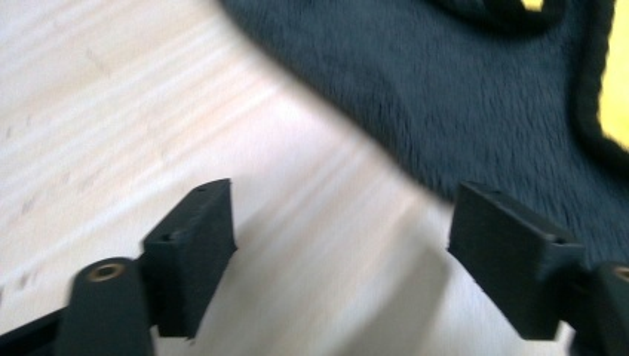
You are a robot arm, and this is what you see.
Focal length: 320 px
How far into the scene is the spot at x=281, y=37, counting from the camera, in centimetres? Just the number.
14.1

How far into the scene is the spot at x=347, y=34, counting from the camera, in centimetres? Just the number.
14.0

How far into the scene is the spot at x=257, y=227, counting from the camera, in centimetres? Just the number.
10.8

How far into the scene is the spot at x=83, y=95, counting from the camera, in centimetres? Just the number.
12.8

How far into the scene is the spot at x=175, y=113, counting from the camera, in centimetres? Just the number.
12.6

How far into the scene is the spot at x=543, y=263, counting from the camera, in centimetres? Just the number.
6.3

